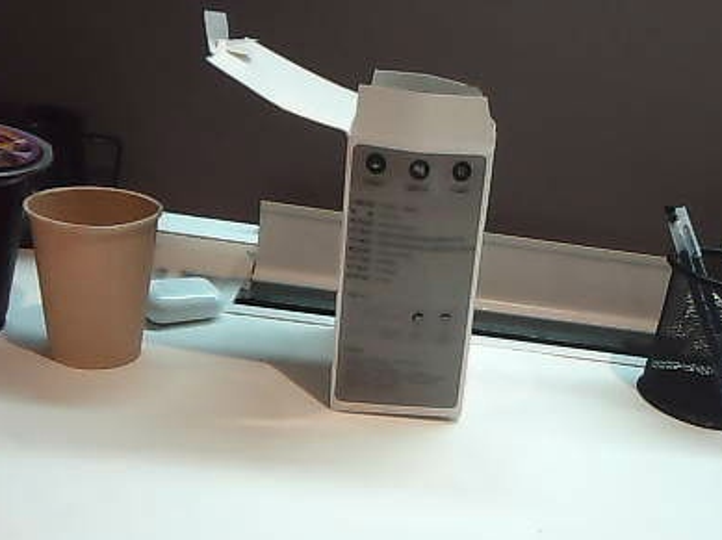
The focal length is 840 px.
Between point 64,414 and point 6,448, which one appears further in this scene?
point 64,414

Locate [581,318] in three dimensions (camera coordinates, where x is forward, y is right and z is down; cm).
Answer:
(69.9, 18.7, 4.0)

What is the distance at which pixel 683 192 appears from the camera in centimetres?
70.1

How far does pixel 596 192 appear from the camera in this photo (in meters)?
0.707

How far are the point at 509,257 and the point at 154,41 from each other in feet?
1.095

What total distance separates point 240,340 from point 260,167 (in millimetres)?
202

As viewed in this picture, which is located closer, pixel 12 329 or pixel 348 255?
pixel 348 255

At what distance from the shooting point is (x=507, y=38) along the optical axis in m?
0.668

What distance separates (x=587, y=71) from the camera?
672mm

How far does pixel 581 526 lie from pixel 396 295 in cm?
16.1

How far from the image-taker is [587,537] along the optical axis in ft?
1.331

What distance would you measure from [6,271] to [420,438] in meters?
0.274

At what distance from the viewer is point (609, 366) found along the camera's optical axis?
1.970ft

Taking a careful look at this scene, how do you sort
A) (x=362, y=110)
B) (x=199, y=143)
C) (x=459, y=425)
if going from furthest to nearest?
(x=199, y=143)
(x=459, y=425)
(x=362, y=110)

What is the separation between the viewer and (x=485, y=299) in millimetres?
723

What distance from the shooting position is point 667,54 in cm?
66.1

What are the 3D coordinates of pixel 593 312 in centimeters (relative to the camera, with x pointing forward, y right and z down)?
(71.5, 20.1, 3.7)

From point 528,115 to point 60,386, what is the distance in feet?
1.347

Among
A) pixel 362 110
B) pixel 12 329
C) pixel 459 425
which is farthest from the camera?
pixel 12 329

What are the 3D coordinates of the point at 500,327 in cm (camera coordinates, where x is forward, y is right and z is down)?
(64.9, 10.9, 4.5)

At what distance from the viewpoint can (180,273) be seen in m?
0.692

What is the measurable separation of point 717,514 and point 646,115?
359 mm
